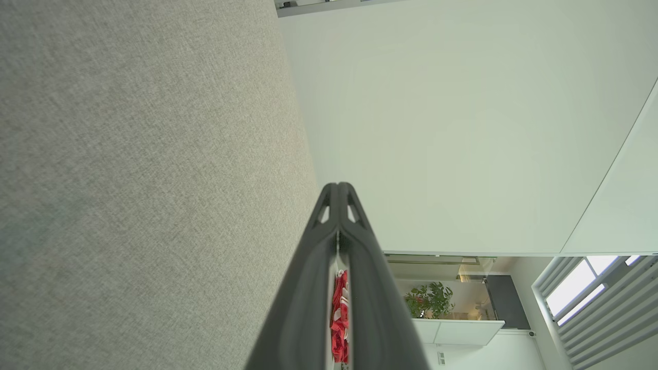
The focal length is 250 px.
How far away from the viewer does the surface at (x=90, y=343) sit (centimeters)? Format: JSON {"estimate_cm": 10.6}
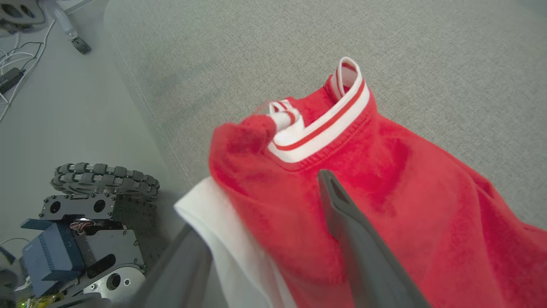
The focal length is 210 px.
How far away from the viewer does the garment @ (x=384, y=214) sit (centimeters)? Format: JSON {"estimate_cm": 11.5}
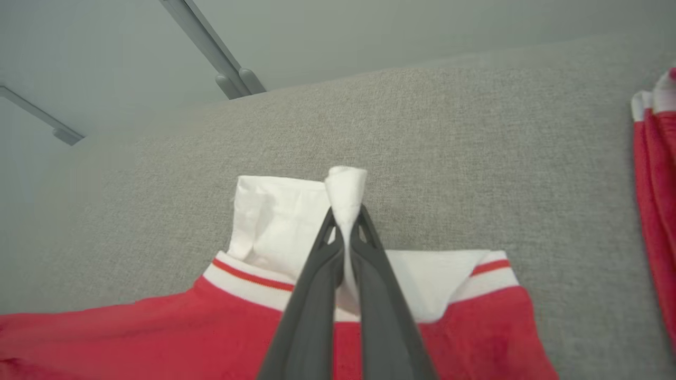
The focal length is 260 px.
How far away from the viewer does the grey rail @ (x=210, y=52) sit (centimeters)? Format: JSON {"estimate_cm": 59.5}
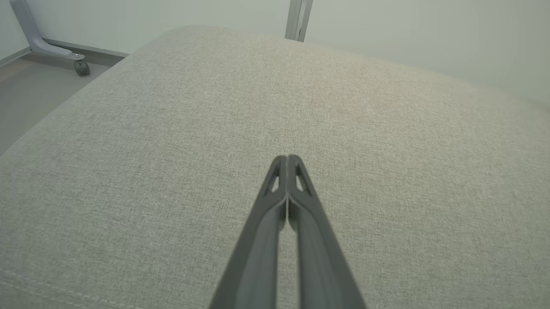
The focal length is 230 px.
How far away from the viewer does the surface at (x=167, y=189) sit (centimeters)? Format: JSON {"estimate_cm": 18.9}
